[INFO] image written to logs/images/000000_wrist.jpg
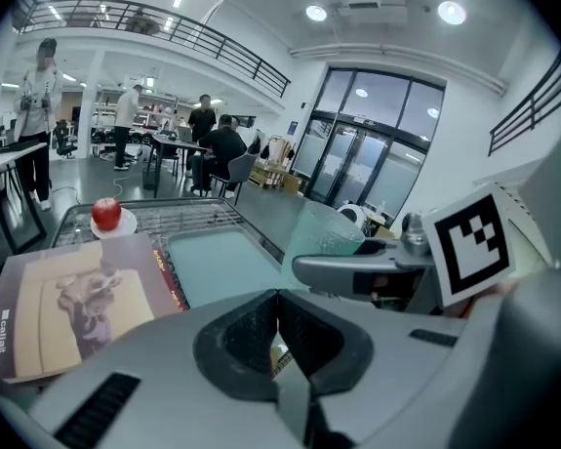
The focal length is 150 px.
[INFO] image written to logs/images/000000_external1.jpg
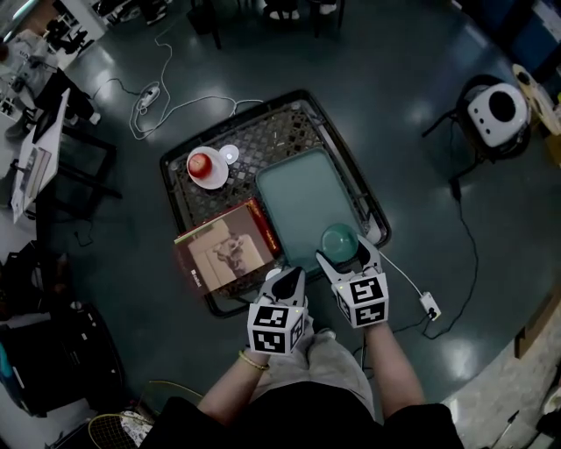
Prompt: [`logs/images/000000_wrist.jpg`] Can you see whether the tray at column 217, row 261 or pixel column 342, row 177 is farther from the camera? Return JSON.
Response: {"answer": "pixel column 342, row 177"}

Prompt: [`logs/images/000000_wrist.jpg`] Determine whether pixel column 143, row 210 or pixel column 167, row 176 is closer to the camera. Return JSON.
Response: {"answer": "pixel column 143, row 210"}

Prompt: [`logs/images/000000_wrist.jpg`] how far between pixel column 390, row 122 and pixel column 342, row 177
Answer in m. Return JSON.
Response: {"answer_m": 1.93}

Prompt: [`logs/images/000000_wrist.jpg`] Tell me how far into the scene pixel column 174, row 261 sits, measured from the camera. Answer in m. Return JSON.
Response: {"answer_m": 0.28}

